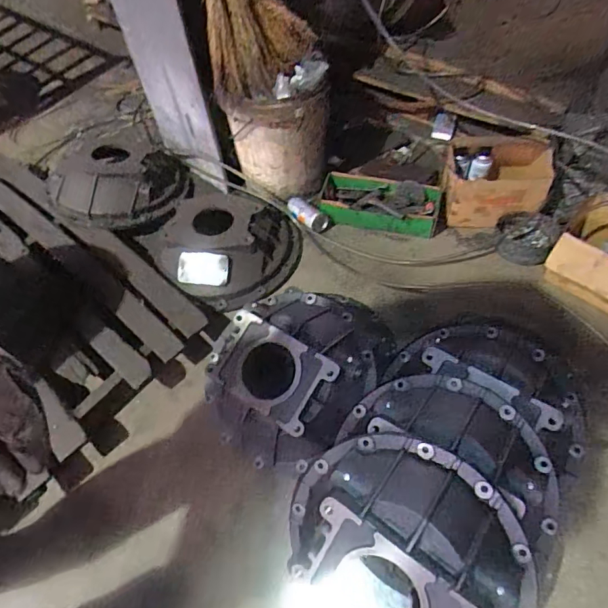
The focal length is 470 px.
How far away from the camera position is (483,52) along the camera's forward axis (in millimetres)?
1517

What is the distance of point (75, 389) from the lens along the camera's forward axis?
42.82 inches

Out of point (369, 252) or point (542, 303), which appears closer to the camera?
point (542, 303)

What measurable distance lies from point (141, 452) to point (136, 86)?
5.508 feet

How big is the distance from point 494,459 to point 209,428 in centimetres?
60.0

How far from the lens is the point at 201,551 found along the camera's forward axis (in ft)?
3.065

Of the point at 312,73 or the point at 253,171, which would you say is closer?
the point at 312,73

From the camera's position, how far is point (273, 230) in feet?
4.496

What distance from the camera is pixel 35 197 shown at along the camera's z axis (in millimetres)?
1513

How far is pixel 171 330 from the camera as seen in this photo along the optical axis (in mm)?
1174

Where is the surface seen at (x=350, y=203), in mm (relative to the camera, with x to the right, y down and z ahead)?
(141, -305, 1420)

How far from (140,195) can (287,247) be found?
51.5 cm

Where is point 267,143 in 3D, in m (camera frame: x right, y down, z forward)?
(-0.105, -0.462, 1.343)

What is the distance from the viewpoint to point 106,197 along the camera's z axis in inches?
56.04

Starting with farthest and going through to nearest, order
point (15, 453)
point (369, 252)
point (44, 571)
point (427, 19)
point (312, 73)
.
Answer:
point (427, 19), point (369, 252), point (312, 73), point (44, 571), point (15, 453)

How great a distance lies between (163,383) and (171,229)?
452mm

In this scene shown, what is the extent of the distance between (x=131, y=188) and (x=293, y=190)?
19.30 inches

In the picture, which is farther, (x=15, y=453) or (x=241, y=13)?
(x=241, y=13)

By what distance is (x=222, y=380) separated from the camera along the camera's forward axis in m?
0.990

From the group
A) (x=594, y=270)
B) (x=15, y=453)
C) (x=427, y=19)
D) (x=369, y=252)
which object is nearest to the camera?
(x=15, y=453)

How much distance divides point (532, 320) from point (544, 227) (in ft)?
0.885

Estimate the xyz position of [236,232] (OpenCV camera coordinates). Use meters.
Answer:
(-0.188, -0.201, 1.303)

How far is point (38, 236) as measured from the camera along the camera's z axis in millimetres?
1418
